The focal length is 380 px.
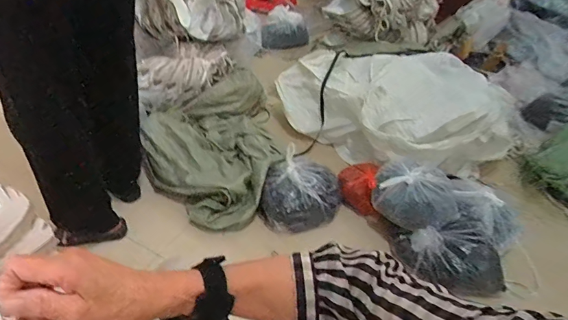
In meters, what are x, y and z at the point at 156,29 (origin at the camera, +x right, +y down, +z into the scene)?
(-0.520, -0.531, 1.560)

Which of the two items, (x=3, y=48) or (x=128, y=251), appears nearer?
(x=3, y=48)

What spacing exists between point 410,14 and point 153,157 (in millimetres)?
1143

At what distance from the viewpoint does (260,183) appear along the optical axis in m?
1.190

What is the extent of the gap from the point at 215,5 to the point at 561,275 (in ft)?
4.871

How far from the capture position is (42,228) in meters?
0.517

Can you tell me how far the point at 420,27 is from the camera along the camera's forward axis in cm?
159.3

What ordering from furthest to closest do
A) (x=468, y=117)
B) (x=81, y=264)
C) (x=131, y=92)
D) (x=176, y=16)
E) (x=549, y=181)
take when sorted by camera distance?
1. (x=176, y=16)
2. (x=549, y=181)
3. (x=468, y=117)
4. (x=131, y=92)
5. (x=81, y=264)

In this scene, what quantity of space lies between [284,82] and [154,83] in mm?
508

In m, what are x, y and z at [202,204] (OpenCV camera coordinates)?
(-0.253, 0.138, 1.194)

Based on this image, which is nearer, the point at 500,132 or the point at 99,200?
the point at 99,200

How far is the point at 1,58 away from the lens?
0.768m

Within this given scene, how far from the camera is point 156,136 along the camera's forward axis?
4.181 ft

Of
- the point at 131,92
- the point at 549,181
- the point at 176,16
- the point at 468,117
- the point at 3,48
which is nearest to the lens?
the point at 3,48

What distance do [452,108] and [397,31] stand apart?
0.499m

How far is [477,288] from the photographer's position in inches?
39.15

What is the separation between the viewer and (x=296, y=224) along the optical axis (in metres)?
1.152

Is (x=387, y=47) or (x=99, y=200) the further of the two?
(x=387, y=47)

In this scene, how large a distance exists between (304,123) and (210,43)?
518 mm

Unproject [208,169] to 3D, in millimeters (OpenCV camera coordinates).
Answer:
(-248, 30, 1258)

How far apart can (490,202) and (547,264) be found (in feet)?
0.934

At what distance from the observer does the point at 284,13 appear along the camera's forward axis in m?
2.108

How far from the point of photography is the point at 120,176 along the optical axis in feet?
3.699
